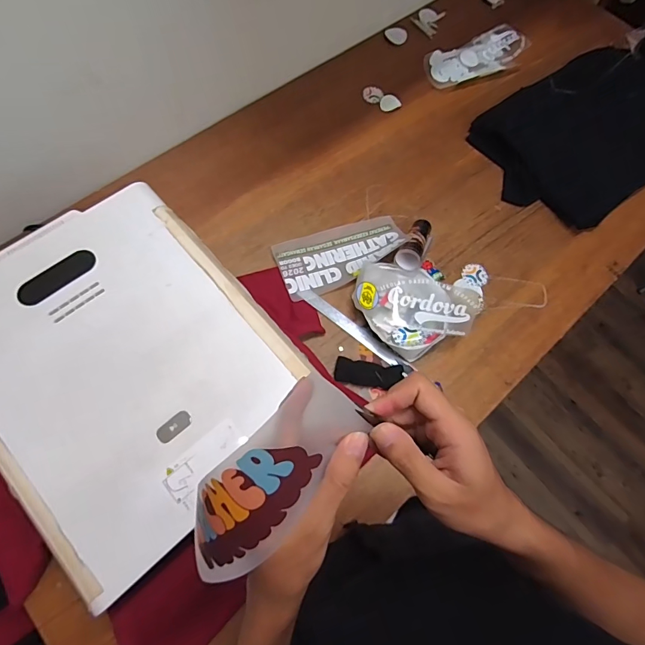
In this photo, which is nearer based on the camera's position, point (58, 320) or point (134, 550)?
point (134, 550)

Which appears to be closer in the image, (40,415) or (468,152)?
(40,415)

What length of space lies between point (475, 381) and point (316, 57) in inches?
37.16

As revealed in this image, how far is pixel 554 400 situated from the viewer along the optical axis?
1611 mm

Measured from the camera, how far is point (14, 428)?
545mm

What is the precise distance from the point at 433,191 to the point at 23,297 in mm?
833

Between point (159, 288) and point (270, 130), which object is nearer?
point (159, 288)

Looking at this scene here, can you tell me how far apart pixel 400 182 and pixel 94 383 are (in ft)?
2.487

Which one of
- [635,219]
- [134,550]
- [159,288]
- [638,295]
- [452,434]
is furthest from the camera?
[638,295]

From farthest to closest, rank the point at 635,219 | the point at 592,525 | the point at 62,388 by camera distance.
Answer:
the point at 592,525
the point at 635,219
the point at 62,388

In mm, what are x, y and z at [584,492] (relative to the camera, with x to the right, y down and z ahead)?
(965, 626, 1495)

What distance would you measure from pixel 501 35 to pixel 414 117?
1.391 ft

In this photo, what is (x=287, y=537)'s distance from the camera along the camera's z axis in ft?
0.807

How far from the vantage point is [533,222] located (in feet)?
3.090

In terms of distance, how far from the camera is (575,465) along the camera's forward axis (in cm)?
153.2

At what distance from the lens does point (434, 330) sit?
0.778 meters

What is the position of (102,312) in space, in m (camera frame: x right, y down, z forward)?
(-0.335, -0.016, 0.619)

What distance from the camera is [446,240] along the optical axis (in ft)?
2.984

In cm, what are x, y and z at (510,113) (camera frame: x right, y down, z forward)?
(46.9, -52.1, 101.4)

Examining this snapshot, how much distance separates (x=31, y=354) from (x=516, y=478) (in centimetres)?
155.0

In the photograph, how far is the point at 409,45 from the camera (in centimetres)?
113.0

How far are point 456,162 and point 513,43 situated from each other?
1.627ft

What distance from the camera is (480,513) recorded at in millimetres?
262
